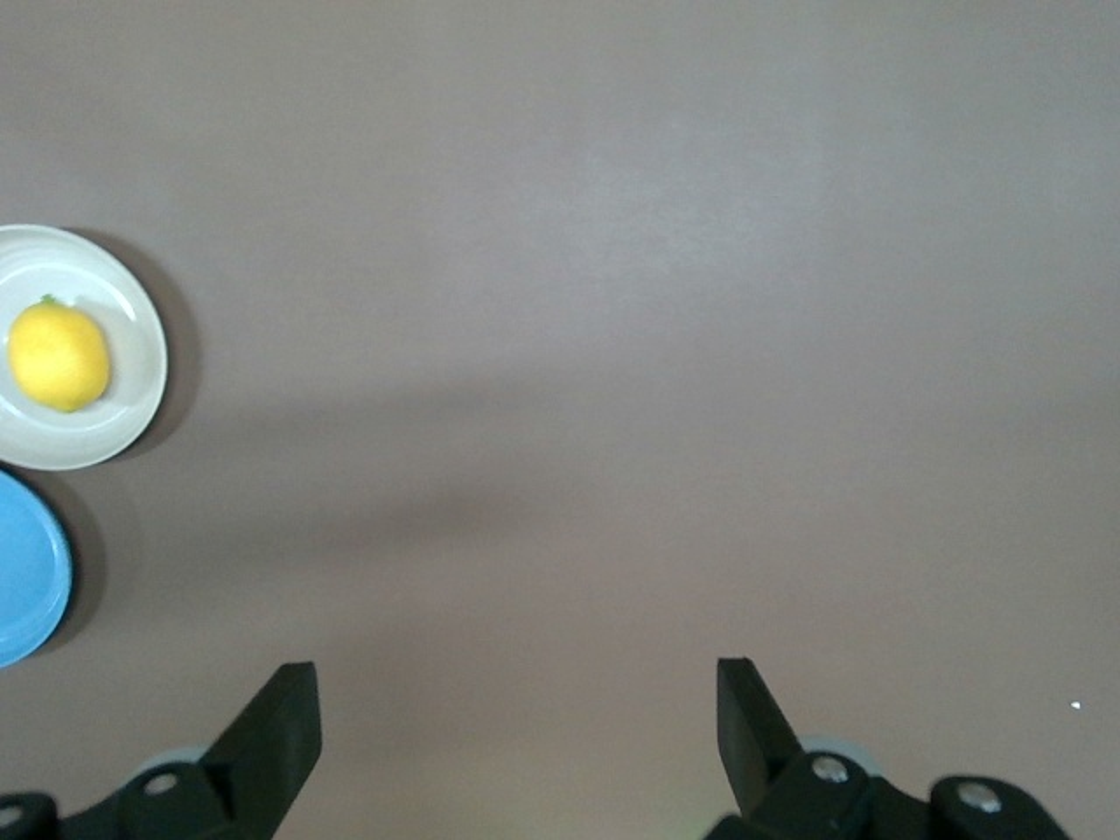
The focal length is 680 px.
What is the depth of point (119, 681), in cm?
61.9
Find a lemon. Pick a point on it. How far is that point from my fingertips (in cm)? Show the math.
Where the fingertips would meet: pixel (519, 669), depth ≈ 16.4 cm
Lemon: pixel (62, 356), depth ≈ 50.9 cm
Ahead = object depth - fingertip depth = 50.9 - 16.4 = 34.5 cm
Right of the fingertips ≈ -37.1 cm
Down from the fingertips ≈ -11.0 cm
Total distance = sqrt(ahead^2 + right^2 + down^2) = sqrt(34.5^2 + (-37.1)^2 + (-11.0)^2) = 51.8 cm
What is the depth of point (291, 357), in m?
0.57
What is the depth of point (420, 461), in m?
0.59
